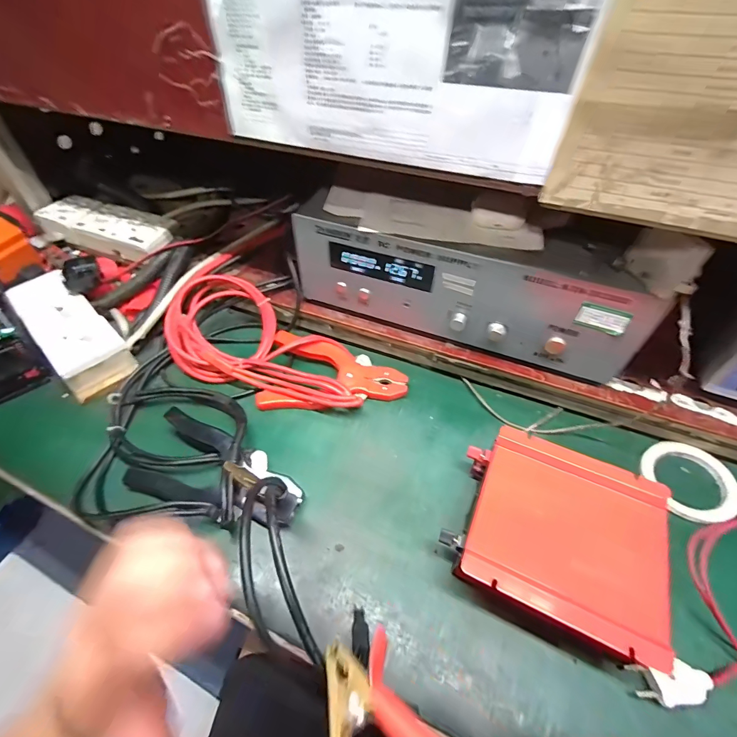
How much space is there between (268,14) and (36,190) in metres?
0.662

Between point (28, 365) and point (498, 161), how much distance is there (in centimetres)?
66.3

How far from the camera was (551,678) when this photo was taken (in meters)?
0.346

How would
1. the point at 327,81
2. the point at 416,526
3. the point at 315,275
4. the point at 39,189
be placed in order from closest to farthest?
the point at 327,81
the point at 416,526
the point at 315,275
the point at 39,189

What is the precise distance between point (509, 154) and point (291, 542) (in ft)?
1.439

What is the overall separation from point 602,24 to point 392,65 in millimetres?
149

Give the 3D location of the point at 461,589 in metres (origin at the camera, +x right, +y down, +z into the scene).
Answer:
(0.093, 0.223, 0.388)

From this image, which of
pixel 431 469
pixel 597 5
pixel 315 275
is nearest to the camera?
pixel 597 5

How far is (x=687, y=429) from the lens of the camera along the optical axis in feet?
1.563

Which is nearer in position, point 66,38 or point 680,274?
point 680,274

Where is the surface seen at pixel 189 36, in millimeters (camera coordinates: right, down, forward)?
(-173, -319, 361)

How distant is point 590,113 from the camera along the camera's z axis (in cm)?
29.0

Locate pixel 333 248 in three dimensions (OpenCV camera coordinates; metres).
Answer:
(-0.048, -0.159, 0.504)

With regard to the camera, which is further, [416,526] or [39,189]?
[39,189]

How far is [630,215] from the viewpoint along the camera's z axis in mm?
325

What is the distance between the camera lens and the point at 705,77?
10.00 inches

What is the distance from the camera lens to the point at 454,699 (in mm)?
331

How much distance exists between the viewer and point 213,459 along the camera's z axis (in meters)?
0.460

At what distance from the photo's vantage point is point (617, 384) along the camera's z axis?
50.1 cm

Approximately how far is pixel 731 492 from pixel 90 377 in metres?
0.819

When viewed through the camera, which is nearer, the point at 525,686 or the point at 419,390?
the point at 525,686

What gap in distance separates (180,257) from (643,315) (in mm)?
657

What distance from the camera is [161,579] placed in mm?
191
